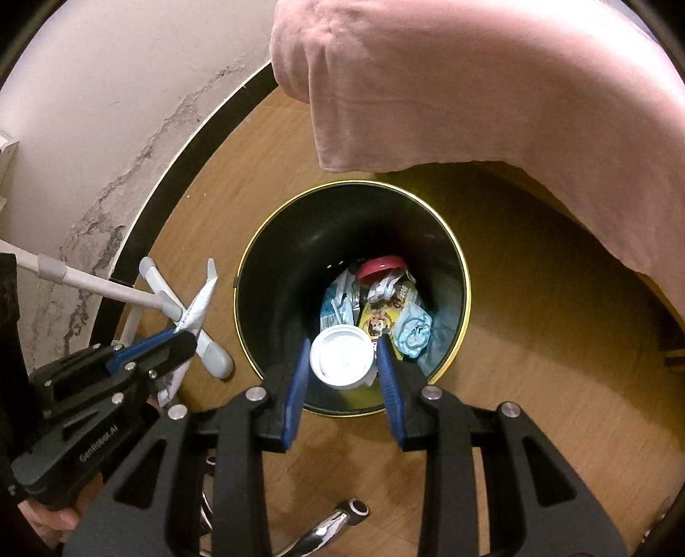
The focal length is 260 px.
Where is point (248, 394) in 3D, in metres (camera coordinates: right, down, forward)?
(-0.031, 0.037, 0.076)

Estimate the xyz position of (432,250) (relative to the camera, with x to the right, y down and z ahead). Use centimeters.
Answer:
(10.7, -3.6, 30.4)

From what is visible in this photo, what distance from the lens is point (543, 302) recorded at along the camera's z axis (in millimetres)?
393

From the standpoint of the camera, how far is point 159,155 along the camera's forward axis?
1.943 feet

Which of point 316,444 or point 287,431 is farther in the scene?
point 316,444

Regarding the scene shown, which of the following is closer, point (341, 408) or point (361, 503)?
point (341, 408)

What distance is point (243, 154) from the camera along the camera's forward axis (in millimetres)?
690

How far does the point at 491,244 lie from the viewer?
1.471 feet

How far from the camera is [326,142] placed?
296mm

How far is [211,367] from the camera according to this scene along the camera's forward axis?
505 millimetres

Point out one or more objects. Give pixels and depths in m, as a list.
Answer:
- red lid [381,266]: 0.383 m
- round white plastic cap [341,361]: 0.117 m

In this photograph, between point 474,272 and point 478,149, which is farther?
point 474,272

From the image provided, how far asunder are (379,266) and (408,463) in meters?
0.365

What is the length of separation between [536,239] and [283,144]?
0.671 meters

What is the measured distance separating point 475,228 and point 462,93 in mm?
349

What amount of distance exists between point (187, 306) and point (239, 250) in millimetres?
211

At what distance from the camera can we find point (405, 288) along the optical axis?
0.399 meters

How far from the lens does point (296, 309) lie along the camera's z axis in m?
0.392
